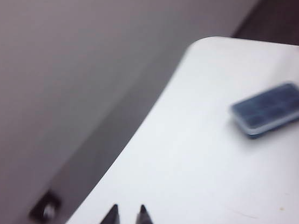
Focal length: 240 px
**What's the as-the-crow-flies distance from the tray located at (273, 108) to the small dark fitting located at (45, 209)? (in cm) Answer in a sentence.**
I'd say 69.5cm.

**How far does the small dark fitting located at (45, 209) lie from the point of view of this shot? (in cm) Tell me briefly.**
Approximately 74.8cm.

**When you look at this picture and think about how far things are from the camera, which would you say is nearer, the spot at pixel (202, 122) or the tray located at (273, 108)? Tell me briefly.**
Should be the tray located at (273, 108).

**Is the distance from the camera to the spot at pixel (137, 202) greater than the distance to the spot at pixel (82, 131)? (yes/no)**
No.

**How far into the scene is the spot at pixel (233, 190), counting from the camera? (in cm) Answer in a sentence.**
The depth is 34.1cm.

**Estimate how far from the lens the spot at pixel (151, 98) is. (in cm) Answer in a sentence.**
That's 103.6cm.

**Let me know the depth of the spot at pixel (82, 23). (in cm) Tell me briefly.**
Roughly 66.3cm from the viewpoint.

